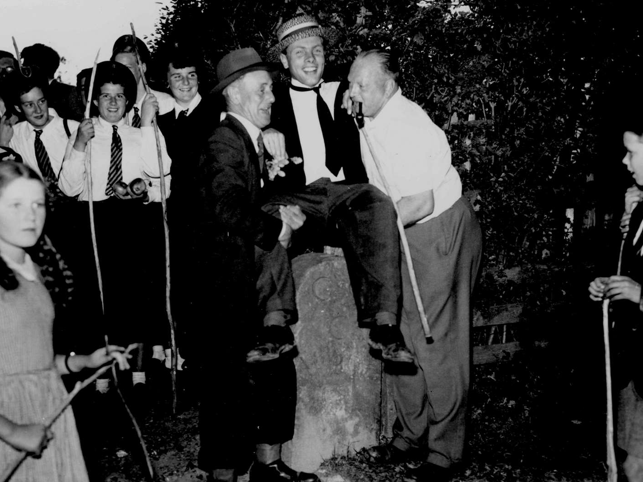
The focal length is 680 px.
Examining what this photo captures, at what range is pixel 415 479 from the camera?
14.4ft

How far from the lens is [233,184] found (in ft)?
12.9

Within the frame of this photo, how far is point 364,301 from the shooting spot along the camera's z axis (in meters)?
4.07

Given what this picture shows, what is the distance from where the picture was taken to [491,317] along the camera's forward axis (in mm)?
6045

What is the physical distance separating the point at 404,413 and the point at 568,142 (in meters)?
3.14

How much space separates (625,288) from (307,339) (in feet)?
6.73

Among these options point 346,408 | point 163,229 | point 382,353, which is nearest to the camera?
point 382,353

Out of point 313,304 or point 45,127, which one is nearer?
point 313,304

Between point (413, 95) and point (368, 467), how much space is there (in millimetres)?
3264

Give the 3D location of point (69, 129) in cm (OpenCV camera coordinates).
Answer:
(-200, -88, 538)

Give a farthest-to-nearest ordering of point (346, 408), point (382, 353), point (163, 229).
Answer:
point (163, 229) → point (346, 408) → point (382, 353)

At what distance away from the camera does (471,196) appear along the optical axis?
6172mm

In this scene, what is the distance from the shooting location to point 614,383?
3546 mm

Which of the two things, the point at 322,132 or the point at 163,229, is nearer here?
the point at 322,132

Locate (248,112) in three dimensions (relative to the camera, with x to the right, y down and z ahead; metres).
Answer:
(-0.45, -0.79, 4.16)

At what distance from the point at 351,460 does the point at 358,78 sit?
2547 millimetres

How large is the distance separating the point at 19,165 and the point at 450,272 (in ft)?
8.86

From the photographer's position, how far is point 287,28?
15.8 ft

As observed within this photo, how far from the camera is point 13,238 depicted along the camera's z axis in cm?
260

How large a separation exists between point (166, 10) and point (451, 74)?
4.27 m

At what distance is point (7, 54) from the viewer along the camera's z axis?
19.6 feet

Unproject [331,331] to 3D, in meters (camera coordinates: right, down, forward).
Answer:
(0.07, 0.61, 4.56)

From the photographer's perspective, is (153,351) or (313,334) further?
(153,351)
